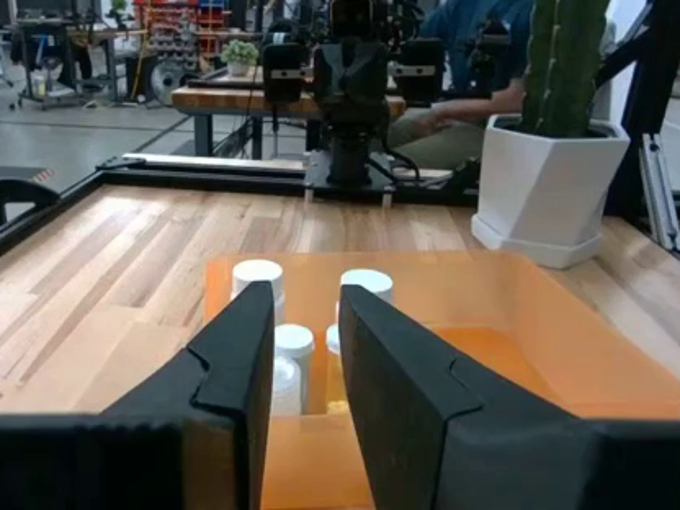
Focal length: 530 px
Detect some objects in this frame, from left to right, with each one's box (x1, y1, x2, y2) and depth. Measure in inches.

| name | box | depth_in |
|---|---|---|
| black computer tower | [124, 54, 159, 101] | 178.9 |
| white plant pot | [472, 116, 629, 268] | 21.0 |

